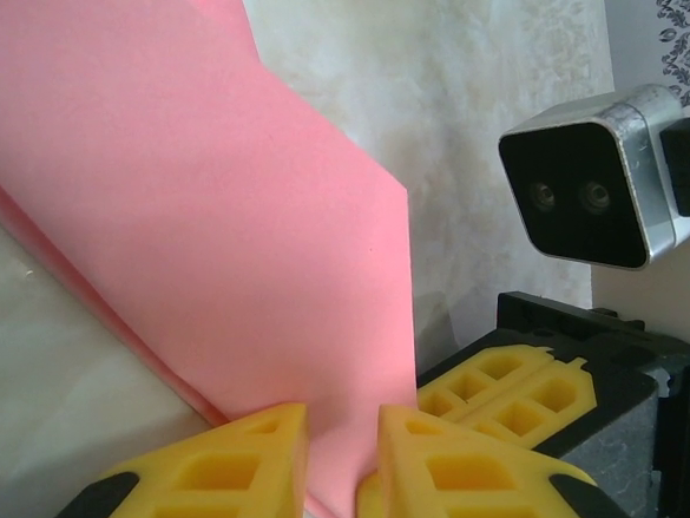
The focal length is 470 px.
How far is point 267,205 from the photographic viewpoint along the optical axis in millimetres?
83

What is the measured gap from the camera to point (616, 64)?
20.01 inches

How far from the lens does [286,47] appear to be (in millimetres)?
109

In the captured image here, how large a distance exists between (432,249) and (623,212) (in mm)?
64

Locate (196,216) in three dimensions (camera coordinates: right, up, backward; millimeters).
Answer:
(-24, 7, -76)

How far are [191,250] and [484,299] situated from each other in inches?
5.63

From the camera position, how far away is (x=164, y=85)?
7.1 cm

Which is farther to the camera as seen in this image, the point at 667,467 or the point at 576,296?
the point at 576,296

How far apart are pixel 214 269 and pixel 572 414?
0.244 feet

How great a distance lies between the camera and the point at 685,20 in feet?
1.592

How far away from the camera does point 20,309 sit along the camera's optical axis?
6.5 cm

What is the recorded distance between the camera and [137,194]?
0.231 feet

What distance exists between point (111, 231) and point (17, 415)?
0.029m

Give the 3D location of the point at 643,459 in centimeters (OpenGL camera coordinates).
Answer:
(6.1, -4.1, -9.4)

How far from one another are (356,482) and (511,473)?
0.045 m

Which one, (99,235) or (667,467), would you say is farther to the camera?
(667,467)

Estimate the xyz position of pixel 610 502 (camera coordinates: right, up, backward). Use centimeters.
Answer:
(3.4, -3.1, -5.9)

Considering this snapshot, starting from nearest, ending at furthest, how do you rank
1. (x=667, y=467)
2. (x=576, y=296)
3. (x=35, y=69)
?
1. (x=35, y=69)
2. (x=667, y=467)
3. (x=576, y=296)

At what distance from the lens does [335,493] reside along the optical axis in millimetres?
98

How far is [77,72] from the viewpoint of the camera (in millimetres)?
64

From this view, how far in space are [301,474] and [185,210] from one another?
0.167 feet

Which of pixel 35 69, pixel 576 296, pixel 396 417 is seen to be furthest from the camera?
pixel 576 296

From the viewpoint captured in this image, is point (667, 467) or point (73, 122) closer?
point (73, 122)
